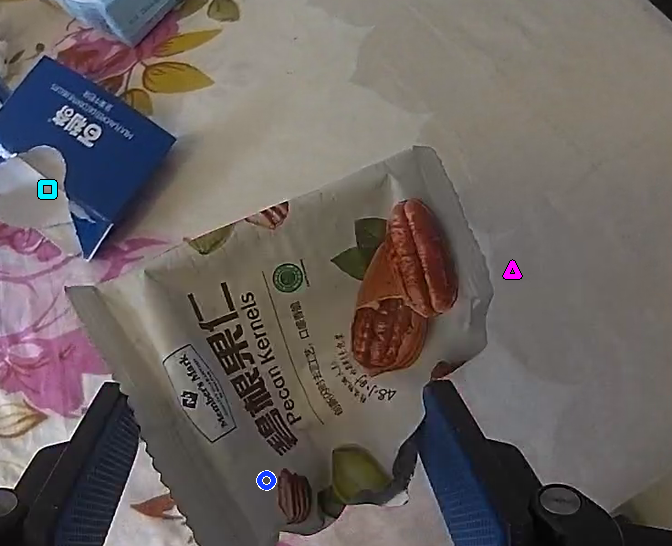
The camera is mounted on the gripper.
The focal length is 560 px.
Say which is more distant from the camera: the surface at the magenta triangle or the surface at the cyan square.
surface at the cyan square
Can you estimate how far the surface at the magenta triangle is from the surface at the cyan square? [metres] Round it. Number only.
0.19
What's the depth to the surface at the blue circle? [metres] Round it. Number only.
0.12
